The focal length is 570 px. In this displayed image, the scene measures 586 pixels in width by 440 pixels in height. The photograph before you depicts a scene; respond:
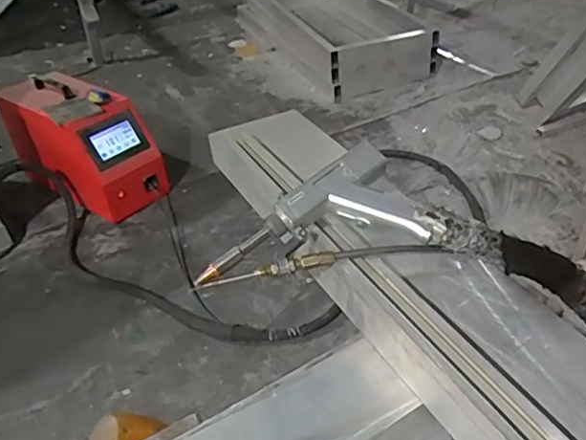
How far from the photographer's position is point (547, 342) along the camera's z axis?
494 mm

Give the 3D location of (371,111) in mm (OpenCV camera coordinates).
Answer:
(335, -457, 2379)

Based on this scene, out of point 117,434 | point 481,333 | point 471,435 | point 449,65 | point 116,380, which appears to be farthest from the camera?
point 449,65

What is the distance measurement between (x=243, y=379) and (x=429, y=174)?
3.309 feet

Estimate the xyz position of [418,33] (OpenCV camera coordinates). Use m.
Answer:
(0.557, -0.825, 2.476)

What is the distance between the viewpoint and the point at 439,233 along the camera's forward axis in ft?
1.88

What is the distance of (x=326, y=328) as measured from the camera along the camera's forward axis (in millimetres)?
1475

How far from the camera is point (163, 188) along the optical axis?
2.07 meters

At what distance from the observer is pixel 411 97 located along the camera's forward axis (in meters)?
2.44

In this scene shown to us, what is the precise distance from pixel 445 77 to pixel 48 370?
6.519ft

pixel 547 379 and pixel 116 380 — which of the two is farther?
pixel 116 380

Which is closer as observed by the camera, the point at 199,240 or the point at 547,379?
the point at 547,379

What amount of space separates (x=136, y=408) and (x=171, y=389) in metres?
0.09

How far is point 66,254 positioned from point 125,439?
1.30 metres

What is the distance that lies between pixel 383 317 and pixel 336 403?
9.2cm

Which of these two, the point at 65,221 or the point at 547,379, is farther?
the point at 65,221

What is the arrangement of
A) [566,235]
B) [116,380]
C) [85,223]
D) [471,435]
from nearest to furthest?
[471,435] → [116,380] → [566,235] → [85,223]

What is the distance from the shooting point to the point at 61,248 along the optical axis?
189.4 cm

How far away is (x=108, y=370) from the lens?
1.47 metres

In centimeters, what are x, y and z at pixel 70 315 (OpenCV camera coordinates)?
(-60.5, 26.2, 162.9)

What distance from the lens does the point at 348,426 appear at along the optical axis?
509mm

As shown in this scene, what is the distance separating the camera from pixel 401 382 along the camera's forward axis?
1.774 feet

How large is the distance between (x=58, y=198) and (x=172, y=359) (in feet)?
2.91
